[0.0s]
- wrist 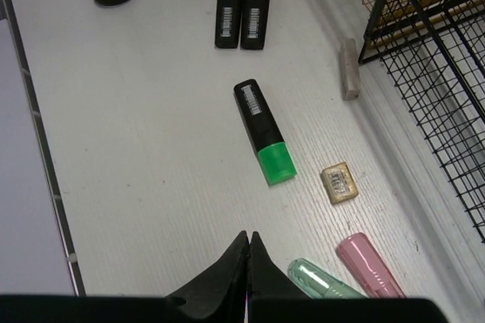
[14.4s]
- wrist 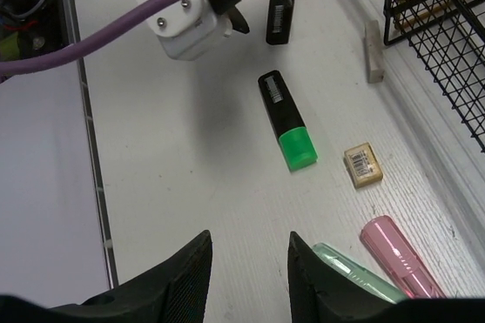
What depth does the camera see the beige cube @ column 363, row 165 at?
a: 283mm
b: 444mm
a

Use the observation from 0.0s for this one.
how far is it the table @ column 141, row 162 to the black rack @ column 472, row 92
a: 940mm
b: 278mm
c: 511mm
b

